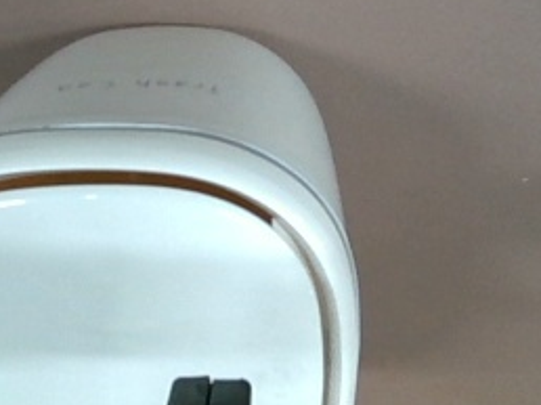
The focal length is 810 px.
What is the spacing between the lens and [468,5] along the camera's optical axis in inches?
11.88

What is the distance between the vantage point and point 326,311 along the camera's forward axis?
204 mm

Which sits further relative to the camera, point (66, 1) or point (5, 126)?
point (66, 1)

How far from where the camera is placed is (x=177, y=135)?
0.19m

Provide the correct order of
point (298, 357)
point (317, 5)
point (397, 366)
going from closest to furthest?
point (298, 357), point (317, 5), point (397, 366)

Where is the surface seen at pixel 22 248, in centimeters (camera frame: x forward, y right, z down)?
(19.4, -5.9, 1.1)

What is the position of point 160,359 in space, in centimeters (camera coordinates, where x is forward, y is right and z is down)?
(20.9, -2.8, 3.9)

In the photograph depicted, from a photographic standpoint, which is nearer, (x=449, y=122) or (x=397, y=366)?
(x=449, y=122)

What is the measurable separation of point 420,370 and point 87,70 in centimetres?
22.1

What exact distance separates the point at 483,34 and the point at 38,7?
0.563 ft

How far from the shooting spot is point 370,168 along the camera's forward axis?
1.099 ft

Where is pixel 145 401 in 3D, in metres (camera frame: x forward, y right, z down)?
(0.215, -0.032, 0.051)

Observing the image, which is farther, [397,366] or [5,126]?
[397,366]

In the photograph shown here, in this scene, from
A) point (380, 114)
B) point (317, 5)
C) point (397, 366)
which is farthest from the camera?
point (397, 366)

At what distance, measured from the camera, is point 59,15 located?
0.31 m

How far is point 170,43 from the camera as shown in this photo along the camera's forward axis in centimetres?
27.3

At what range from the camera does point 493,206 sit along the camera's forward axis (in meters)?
0.34

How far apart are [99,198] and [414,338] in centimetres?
22.4

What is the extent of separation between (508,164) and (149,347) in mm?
187

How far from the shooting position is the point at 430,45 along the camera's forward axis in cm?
31.0

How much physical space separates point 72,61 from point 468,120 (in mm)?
159

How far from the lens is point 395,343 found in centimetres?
37.6

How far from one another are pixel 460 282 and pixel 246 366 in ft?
0.57
